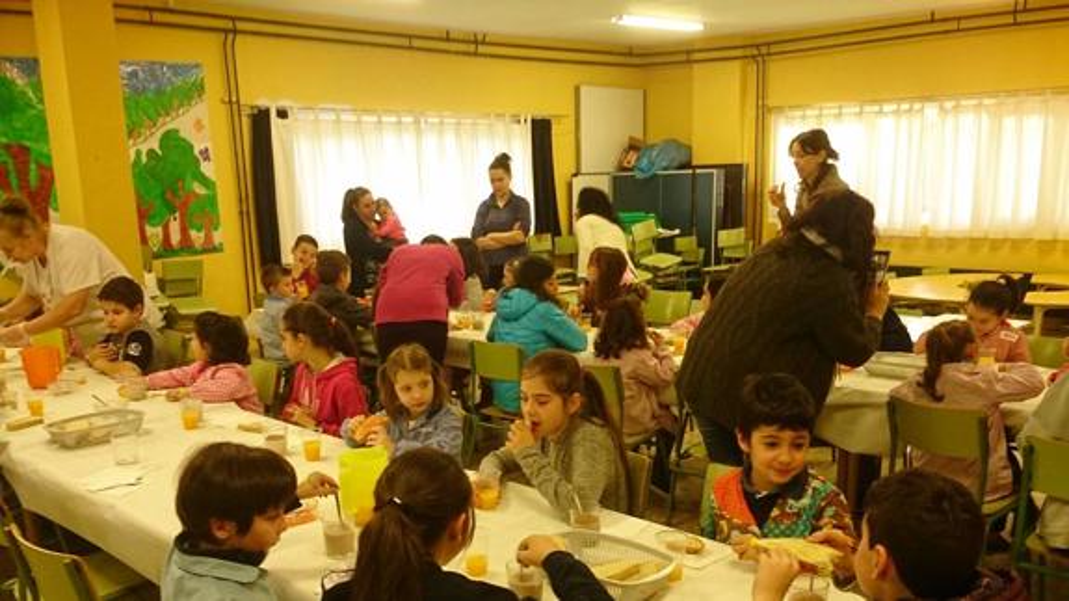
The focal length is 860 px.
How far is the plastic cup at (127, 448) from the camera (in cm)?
296.3
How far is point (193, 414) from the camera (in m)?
3.334
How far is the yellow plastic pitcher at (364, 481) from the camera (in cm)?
233.8
